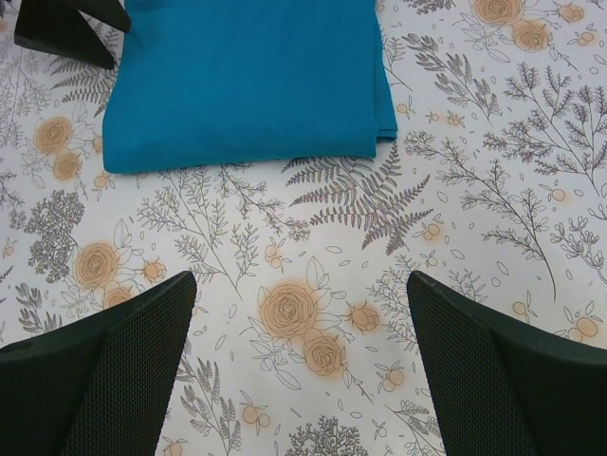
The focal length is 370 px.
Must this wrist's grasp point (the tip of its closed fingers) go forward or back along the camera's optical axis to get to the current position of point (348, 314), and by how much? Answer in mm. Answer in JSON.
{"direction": "forward", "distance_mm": 122}

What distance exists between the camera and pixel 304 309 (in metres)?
0.28

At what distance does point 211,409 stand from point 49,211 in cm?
23.2

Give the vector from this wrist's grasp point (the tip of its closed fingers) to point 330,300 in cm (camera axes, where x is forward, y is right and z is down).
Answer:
(12.7, 2.1, 3.1)

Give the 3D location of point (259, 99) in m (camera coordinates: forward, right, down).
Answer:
(0.303, -0.036, -0.108)

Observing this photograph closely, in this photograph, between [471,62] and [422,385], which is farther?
[471,62]

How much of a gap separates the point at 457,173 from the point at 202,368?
0.24 meters

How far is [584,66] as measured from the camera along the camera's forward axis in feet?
0.96

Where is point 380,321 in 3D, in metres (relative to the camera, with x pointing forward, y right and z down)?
(0.267, 0.055, 0.064)

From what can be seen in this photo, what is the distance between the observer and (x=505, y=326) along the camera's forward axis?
0.09 metres

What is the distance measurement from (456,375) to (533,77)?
0.962ft

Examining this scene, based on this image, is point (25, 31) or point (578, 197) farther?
point (25, 31)

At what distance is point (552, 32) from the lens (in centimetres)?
30.5

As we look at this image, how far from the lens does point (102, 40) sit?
382 mm

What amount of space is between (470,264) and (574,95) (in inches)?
6.31

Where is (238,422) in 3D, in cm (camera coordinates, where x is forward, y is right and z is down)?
(26.4, -4.7, 13.5)

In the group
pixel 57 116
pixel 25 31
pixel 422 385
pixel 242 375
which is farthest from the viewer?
pixel 57 116

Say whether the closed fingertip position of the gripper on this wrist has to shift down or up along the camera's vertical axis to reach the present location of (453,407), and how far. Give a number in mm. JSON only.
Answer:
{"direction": "down", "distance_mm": 30}

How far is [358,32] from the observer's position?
315mm

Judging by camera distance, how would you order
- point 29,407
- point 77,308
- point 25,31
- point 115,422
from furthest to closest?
point 25,31, point 77,308, point 115,422, point 29,407

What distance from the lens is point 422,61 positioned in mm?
317

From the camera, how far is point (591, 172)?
271mm

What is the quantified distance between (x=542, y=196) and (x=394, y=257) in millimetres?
118

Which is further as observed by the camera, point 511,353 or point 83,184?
point 83,184

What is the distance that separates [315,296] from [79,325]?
0.655 ft

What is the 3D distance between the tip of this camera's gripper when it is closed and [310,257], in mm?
138

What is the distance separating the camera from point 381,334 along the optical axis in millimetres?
264
